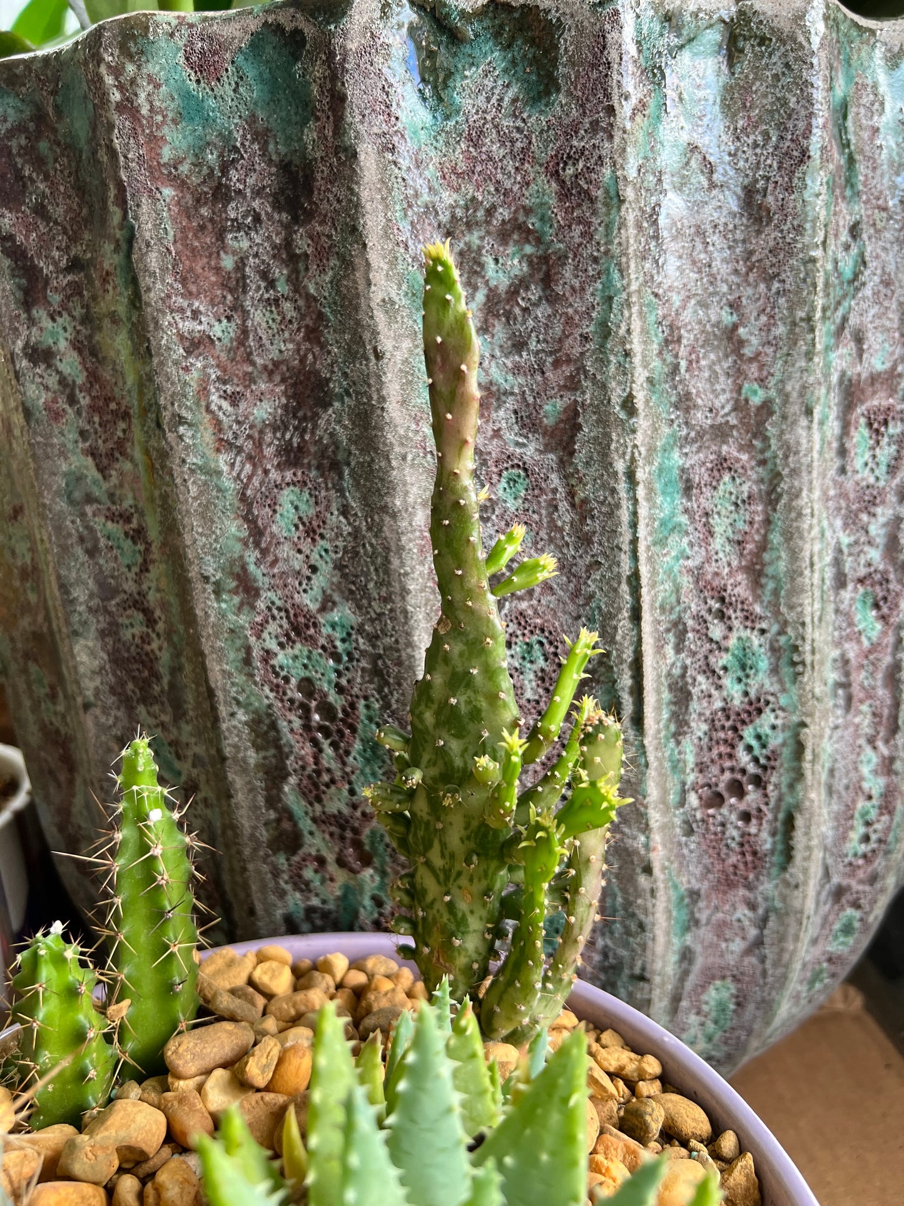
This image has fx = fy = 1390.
Measure the straight-line distance from the green leaf located at (472, 1073) to the spot at pixel (207, 623).
a) 1.8 cm
b) 3.4 cm
c) 6.4 cm
d) 12.1 cm

d

dist the pebble located at (208, 1048) to the spot at pixel (262, 835)?
a) 14.5 cm
b) 9.3 cm
c) 6.0 cm
d) 3.8 cm

c

Tell me how far into the scene the green leaf located at (472, 1073) sits, measured from the camera.
a) 39.9 cm
b) 24.5 cm

b

Who's closer to the camera, the pebble located at (208, 1048) or the spot at pixel (262, 835)?
a) the pebble located at (208, 1048)
b) the spot at pixel (262, 835)

a

What's the camera's distance to the spot at pixel (207, 623)?
a) 31.5 cm
b) 16.9 cm
c) 9.0 cm

a

The spot at pixel (590, 435) is how far from the spot at pixel (505, 1016)?
a) 12.4 cm
b) 18.6 cm

a

